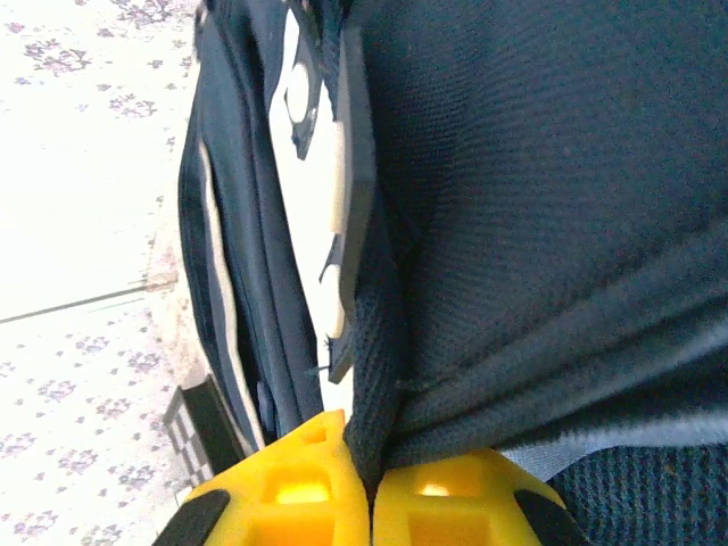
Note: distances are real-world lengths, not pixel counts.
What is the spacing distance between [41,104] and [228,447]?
42.2 centimetres

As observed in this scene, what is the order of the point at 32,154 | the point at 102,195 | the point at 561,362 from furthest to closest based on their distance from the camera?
the point at 102,195 → the point at 32,154 → the point at 561,362

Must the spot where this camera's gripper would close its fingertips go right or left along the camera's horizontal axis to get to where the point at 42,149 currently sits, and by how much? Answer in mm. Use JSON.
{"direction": "left", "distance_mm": 342}

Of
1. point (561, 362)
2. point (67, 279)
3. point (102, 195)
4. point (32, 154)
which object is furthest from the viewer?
point (67, 279)

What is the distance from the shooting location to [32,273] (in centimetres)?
63.3

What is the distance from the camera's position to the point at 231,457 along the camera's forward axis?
544mm

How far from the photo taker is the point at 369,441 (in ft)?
0.240

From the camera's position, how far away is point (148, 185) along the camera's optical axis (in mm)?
592

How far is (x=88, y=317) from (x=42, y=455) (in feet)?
0.721

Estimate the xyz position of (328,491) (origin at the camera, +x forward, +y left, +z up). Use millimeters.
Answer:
(70, 6, -35)

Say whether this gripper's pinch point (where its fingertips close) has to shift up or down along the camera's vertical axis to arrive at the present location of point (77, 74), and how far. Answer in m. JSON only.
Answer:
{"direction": "up", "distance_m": 0.222}

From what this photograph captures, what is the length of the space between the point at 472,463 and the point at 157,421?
0.775 metres

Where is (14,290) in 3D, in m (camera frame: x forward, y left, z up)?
(0.649, 0.519, -0.025)

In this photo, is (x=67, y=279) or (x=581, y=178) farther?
(x=67, y=279)

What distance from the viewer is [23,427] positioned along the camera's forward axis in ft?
2.115

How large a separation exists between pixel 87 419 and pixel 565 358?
801mm

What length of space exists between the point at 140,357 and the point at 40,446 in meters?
0.182

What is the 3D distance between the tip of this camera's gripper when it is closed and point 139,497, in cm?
73.5

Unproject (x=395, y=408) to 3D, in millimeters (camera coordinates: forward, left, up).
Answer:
(76, -5, -23)

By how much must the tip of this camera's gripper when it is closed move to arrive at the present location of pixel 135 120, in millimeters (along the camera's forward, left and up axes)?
(394, 255, 205)

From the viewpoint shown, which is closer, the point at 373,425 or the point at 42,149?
the point at 373,425

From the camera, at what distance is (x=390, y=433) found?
3.04 inches

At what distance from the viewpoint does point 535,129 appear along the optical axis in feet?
0.252

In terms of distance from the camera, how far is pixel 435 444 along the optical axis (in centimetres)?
7.3

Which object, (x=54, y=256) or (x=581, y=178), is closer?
(x=581, y=178)

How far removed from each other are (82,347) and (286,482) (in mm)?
802

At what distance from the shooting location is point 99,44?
396mm
